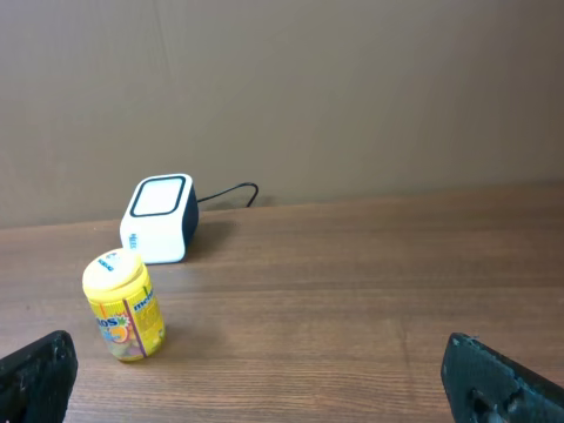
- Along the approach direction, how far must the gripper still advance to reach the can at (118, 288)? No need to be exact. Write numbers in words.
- One hundred ninety-six millimetres.
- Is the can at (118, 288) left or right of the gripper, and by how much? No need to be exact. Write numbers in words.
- Left by one hundred twenty-three millimetres.
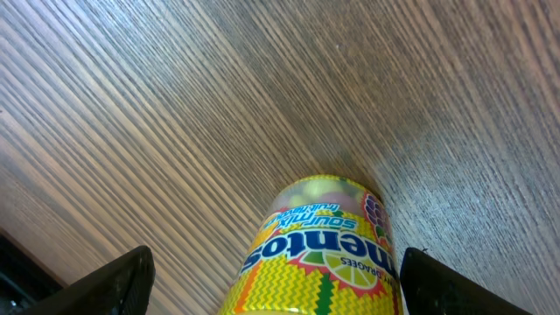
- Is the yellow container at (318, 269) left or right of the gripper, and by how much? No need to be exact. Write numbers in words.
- Right by twelve millimetres.
